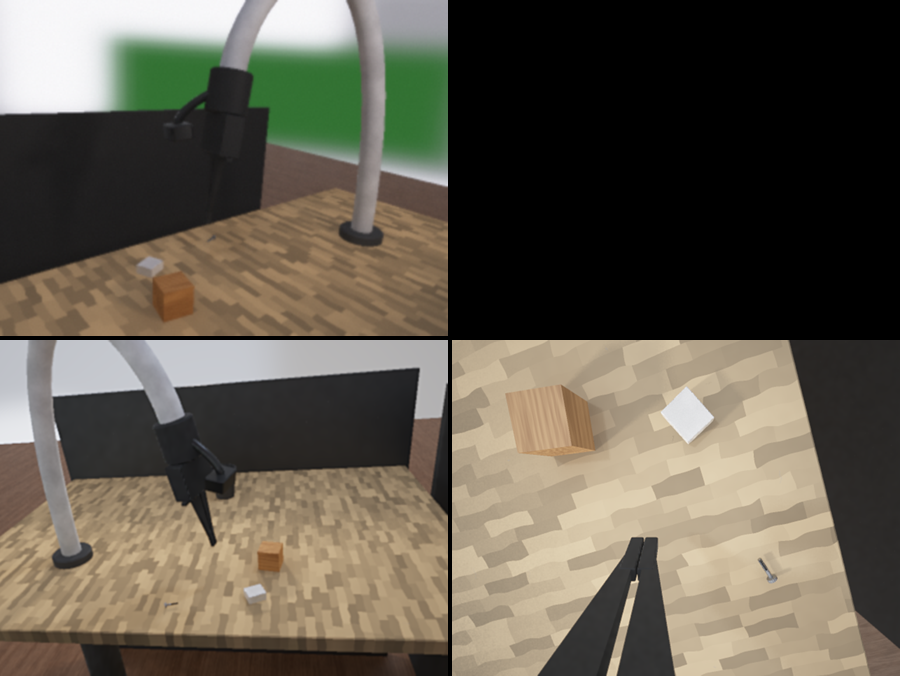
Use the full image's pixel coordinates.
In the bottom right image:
What's the distance to the bolt near (770, 576) from the camera position?
The bolt near (770, 576) lies at roughly 21.9 centimeters from the camera.
how far away is the point at (717, 586) from the bolt near (770, 576)
The segment joining the bolt near (770, 576) and the point at (717, 586) has a length of 5.1 centimeters.
How far would I have to move to get from the block near (687, 415) to the cube near (550, 421) in a straight line?
Measured in 3D, the distance from the block near (687, 415) to the cube near (550, 421) is 10.5 centimeters.
Find the distance between the point at (565, 436) and the camera.
From the lens, the point at (565, 436) is about 17.6 centimeters away.
How far into the scene is the point at (836, 536), counting from the camera?
Measured from the camera, the point at (836, 536) is 21.6 centimeters away.
How far does the camera sit from the cube near (550, 421)?
The distance between the lens and the cube near (550, 421) is 17.5 centimeters.
Which has more distance from the camera: the point at (717, 586) or the point at (541, 429)?
Between the point at (541, 429) and the point at (717, 586), the one lying at greater depth is the point at (717, 586).
Report the depth value at the block near (687, 415).
The block near (687, 415) sits 19.3 centimeters from the camera.
